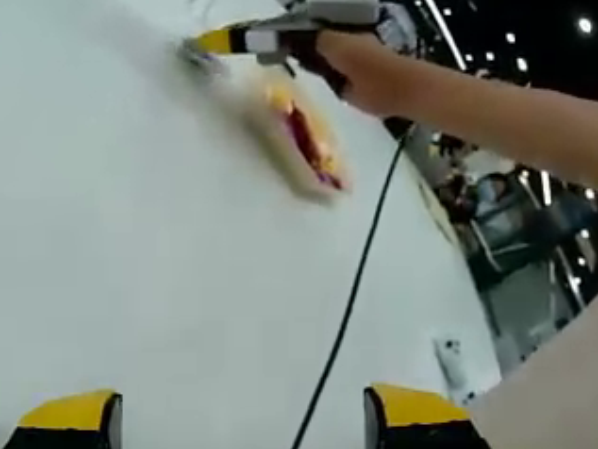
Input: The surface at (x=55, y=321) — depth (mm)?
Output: 165 millimeters.
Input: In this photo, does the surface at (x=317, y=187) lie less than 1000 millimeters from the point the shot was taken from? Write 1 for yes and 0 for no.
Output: 1
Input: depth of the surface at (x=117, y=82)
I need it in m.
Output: 0.284 meters.
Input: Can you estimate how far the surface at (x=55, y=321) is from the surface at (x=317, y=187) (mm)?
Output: 355 millimeters.
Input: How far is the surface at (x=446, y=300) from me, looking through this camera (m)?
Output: 1.030 meters.
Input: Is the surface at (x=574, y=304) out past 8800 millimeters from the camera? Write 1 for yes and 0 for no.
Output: 0
